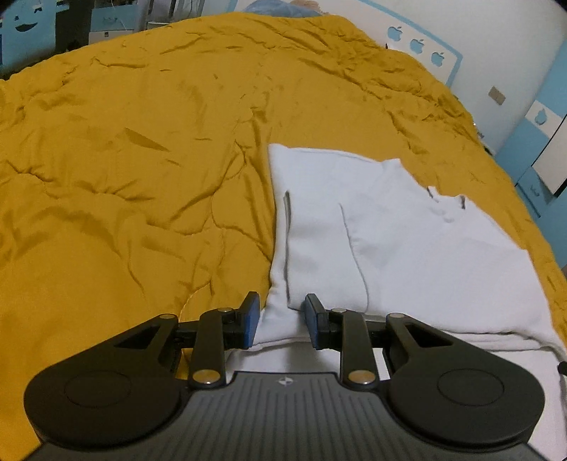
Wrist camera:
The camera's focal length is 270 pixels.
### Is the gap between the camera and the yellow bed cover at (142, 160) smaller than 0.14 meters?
nope

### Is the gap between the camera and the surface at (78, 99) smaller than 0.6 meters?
yep

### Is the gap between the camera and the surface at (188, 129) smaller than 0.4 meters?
yep

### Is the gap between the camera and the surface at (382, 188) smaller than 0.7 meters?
yep

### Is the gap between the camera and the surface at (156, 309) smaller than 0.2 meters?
yep

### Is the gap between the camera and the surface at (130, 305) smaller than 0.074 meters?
nope

